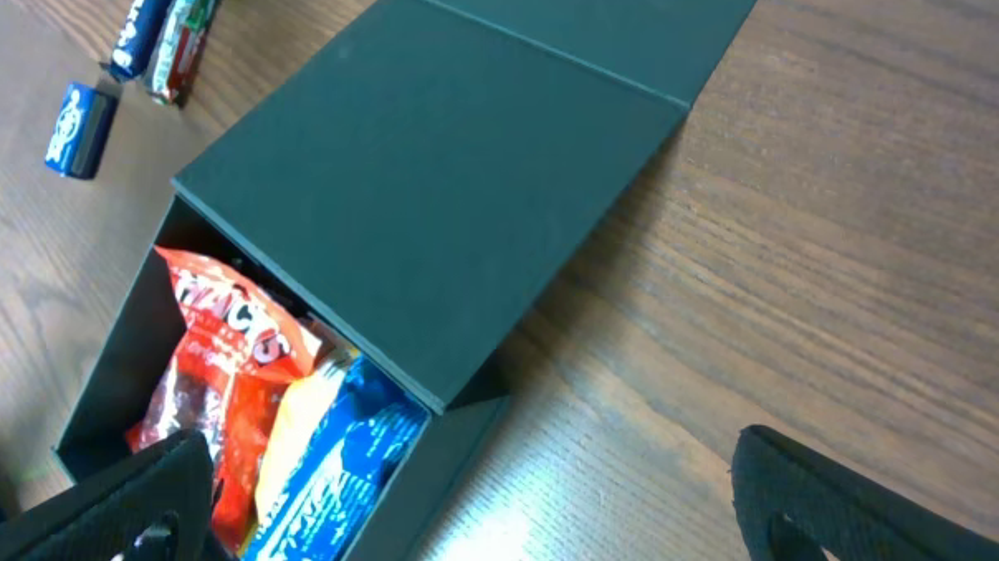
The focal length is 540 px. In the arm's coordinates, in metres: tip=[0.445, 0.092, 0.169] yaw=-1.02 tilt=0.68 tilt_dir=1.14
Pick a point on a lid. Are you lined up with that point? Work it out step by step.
Lid: pixel (424, 171)
Going straight down, the gripper lands at: (622, 388)
Gap right in the picture: about -0.084 m
Gap up in the picture: about 0.106 m
Picture right, in the arm's axes = (cos(yaw), sin(yaw)) = (cos(-1.02), sin(-1.02)) = (0.523, -0.852)
Picture up, in the arm's axes = (-sin(yaw), cos(yaw)) = (0.852, 0.523)
Move = gap right * picture right + gap up * picture up = -0.084 * (0.523, -0.852) + 0.106 * (0.852, 0.523) = (0.046, 0.127) m
Goal = tip + move = (0.445, 0.092) + (0.046, 0.127) = (0.491, 0.219) m
Distance to move = sqrt(0.046^2 + 0.127^2) = 0.135 m
Lined up (within 0.02 m)? 0.135 >= 0.02, so no
